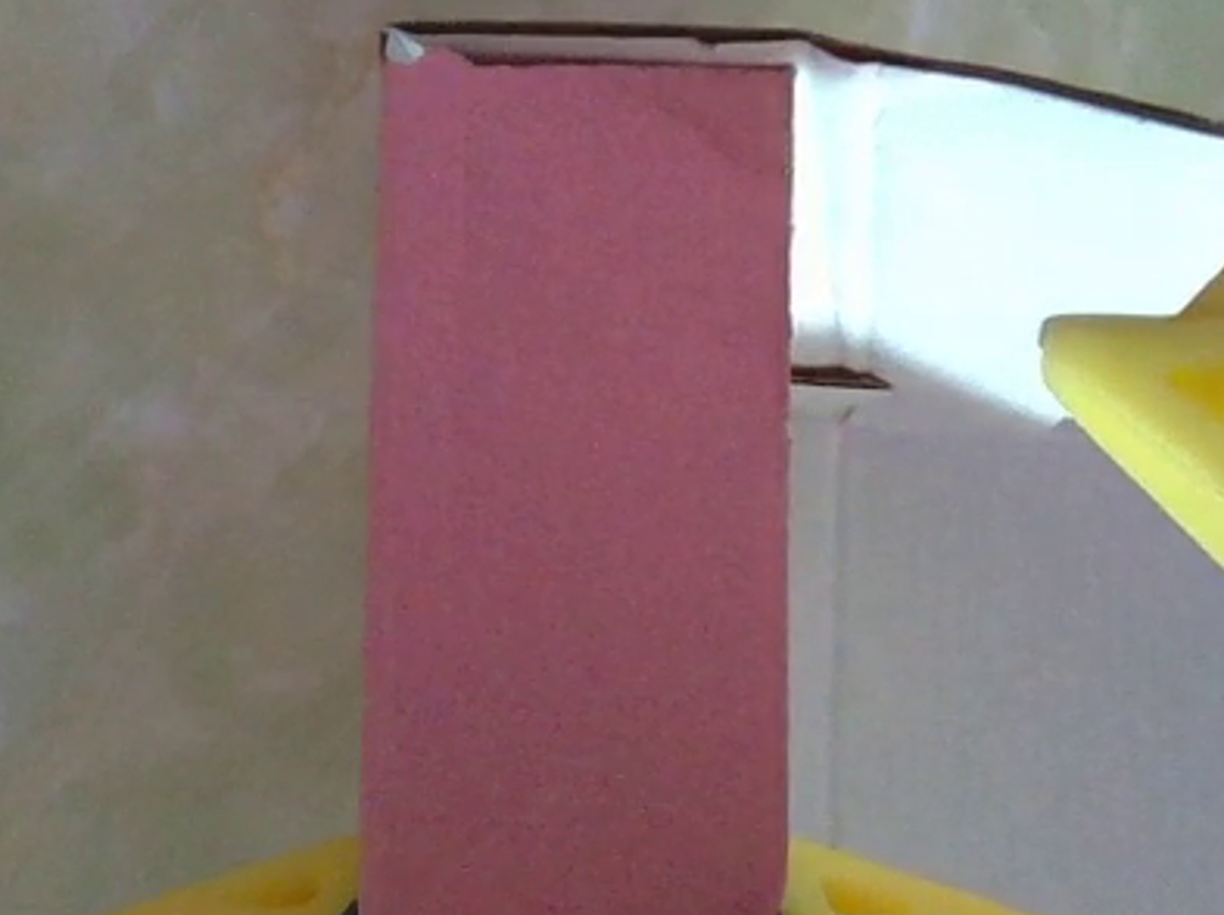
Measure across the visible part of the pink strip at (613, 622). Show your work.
True size ≈ 2.5 cm
Opposite edges: (367, 618), (781, 625)
Apparent size = sqrt((781 - 367)^2 + (625 - 618)^2) = 414 px
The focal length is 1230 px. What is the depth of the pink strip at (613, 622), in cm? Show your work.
Depth = focal length * true size / apparent size = 1230 * 2.5 / 414 = 7.4 cm
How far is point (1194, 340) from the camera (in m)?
0.098
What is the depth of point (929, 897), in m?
0.078
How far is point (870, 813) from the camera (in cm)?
24.3
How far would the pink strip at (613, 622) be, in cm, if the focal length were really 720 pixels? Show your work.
Depth = focal length * true size / apparent size = 720 * 2.5 / 414 = 4.3 cm
